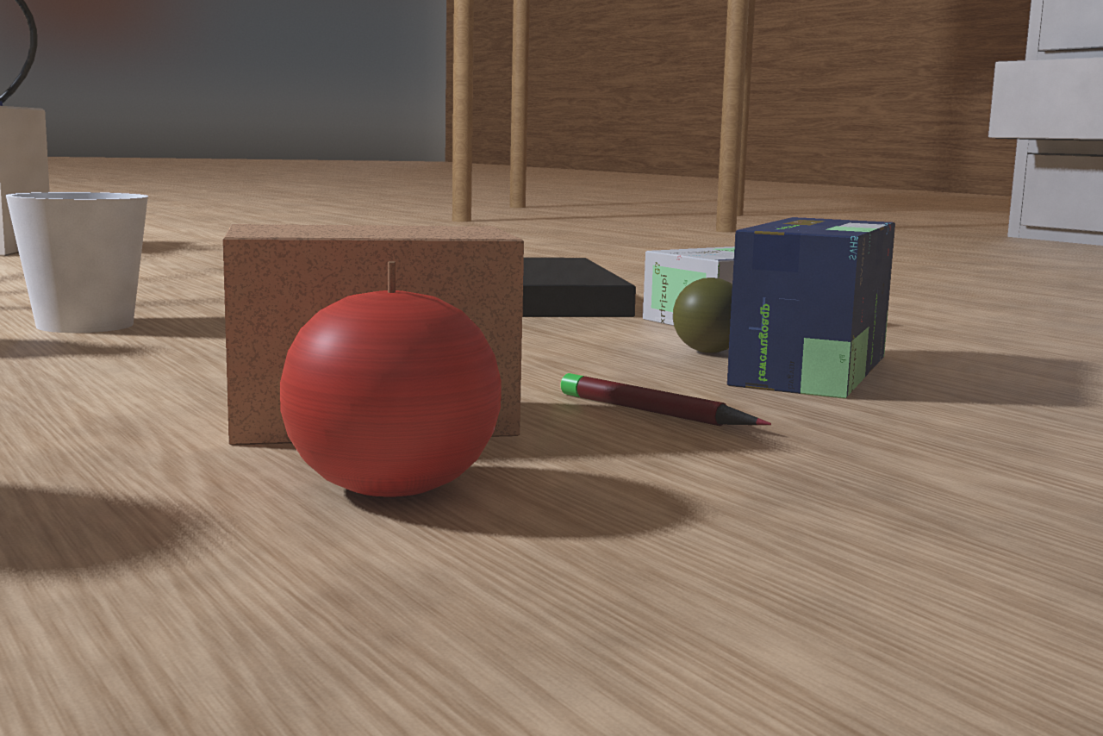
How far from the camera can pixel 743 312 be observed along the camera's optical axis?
573 mm

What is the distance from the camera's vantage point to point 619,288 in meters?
0.797

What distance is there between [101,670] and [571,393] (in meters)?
0.313

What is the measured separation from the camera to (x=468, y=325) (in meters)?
0.381

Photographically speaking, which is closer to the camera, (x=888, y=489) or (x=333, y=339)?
(x=333, y=339)

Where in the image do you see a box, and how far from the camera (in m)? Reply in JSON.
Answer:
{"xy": [809, 304], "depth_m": 0.559}

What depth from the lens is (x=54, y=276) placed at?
2.210 ft

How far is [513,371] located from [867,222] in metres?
0.275

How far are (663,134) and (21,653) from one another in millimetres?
4189

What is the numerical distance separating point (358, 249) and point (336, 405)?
0.104m

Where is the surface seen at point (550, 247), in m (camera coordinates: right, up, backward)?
(-0.001, 0.135, -1.303)

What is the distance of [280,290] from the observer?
1.447 ft

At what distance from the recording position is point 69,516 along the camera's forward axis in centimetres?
36.2

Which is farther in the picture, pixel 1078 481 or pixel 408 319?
pixel 1078 481

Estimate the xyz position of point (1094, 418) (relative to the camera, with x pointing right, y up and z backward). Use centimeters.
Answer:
(25.0, -2.3, -53.3)

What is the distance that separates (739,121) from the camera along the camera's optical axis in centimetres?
157.3

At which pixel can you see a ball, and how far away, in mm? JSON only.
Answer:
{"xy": [704, 314], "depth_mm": 650}

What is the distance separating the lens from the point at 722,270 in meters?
0.733

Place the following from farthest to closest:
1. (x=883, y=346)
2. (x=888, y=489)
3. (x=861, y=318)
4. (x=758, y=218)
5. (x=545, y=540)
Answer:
(x=758, y=218)
(x=883, y=346)
(x=861, y=318)
(x=888, y=489)
(x=545, y=540)
